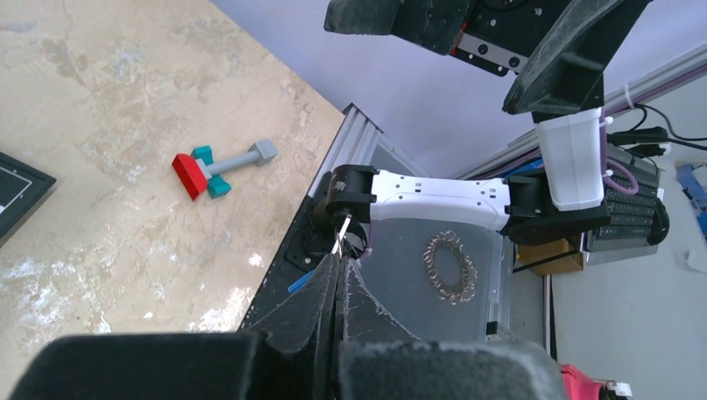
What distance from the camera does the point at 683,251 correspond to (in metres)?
2.08

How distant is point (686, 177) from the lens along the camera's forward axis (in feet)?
7.61

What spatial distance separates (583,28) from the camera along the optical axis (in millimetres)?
143

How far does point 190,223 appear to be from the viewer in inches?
19.82

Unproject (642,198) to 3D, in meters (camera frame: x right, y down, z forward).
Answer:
(0.534, -0.008, 0.667)

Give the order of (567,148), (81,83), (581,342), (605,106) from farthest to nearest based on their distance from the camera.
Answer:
(581,342) > (605,106) > (81,83) > (567,148)

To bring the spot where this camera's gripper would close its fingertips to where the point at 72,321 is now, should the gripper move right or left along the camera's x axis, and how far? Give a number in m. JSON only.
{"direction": "left", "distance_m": 0.306}

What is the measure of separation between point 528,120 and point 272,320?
736 mm

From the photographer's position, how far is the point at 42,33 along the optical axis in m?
0.47

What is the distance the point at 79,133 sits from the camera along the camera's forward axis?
45.7 centimetres

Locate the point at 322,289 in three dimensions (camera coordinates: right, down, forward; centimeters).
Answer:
(-1.1, 2.5, 10.4)

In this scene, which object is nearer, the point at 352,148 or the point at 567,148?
the point at 567,148

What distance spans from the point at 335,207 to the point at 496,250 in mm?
583

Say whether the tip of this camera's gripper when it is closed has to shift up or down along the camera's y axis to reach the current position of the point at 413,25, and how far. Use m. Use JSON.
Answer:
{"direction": "up", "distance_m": 0.131}

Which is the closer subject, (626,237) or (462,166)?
(626,237)

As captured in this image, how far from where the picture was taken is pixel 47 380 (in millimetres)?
31

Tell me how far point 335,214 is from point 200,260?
0.20m

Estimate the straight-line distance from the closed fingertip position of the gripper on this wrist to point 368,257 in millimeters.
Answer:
525

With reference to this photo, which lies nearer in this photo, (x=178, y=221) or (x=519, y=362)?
(x=519, y=362)

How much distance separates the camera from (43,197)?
0.41m

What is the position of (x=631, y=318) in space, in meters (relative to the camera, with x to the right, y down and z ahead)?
(1.638, 0.695, 2.129)

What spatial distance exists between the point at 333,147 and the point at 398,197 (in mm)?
259

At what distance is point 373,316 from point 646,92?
69.7 centimetres

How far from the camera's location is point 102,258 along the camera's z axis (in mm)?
426

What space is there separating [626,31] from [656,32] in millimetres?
538

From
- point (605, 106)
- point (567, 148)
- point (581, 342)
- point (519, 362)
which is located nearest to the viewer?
point (519, 362)

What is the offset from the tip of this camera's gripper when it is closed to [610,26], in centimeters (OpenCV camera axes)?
(12.4, -10.6, 1.5)
